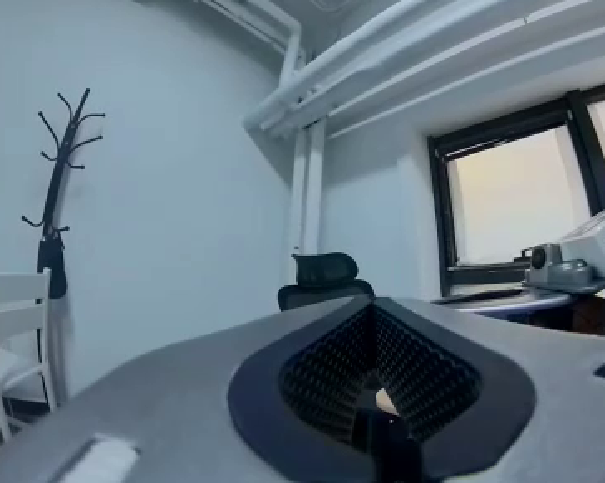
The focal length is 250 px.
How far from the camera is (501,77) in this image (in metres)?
0.806

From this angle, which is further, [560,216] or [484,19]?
[560,216]

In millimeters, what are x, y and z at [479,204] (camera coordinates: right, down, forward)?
(1010, -165, 1221)

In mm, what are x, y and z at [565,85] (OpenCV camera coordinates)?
(1265, -692, 629)

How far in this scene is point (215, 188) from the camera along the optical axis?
1823 millimetres

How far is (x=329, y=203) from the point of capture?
5.941 feet

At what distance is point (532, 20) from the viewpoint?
1.713 feet

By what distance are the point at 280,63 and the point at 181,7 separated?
3.484 ft

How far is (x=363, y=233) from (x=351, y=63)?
3.439ft

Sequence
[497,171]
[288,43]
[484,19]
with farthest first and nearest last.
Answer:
[288,43]
[497,171]
[484,19]

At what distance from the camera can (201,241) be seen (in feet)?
5.785

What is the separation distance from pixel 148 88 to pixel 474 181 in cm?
224.9

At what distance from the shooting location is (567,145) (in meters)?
0.762

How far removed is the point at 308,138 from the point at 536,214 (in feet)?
5.125

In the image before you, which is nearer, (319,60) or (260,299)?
(319,60)

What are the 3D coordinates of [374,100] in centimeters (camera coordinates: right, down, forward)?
(43.9, -90.5, 140.6)

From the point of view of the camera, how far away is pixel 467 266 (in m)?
1.264

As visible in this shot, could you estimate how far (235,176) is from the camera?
6.274 feet

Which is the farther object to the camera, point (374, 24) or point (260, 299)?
point (260, 299)

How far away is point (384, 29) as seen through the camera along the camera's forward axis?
2.618 ft

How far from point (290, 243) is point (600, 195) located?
1.791 meters

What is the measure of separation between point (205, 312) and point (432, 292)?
4.687ft

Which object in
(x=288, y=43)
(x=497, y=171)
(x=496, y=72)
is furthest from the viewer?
(x=288, y=43)
